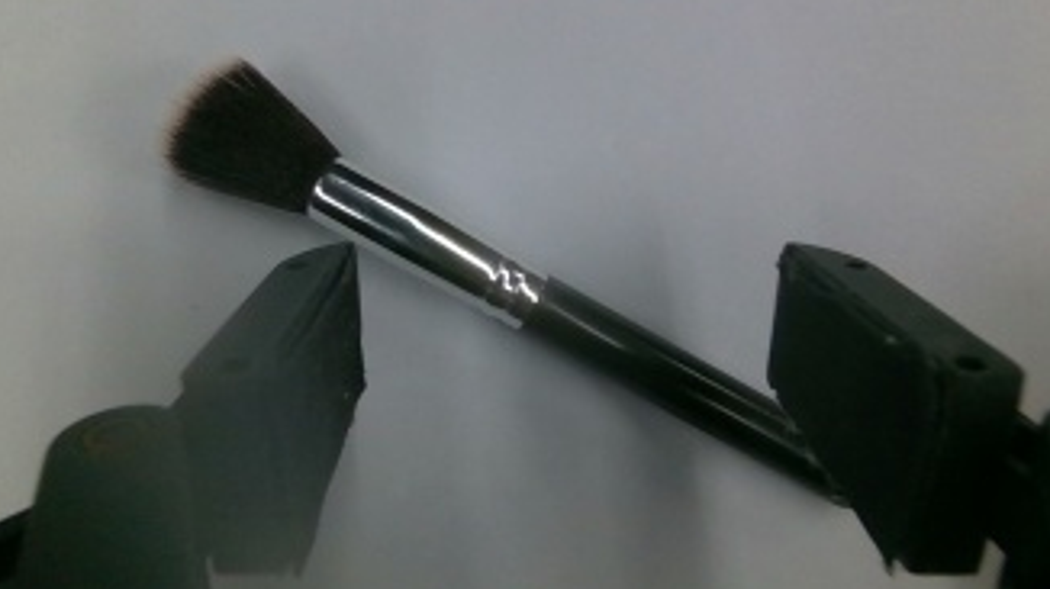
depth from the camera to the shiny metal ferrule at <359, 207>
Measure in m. I'd estimate 0.130 meters.
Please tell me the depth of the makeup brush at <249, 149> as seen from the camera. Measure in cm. Roughly 12.7 centimeters.
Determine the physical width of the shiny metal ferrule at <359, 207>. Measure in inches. Roughly 0.4 inches.
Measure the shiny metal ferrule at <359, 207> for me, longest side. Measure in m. close to 0.046 meters
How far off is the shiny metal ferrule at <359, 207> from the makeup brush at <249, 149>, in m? I'd say 0.022 meters.
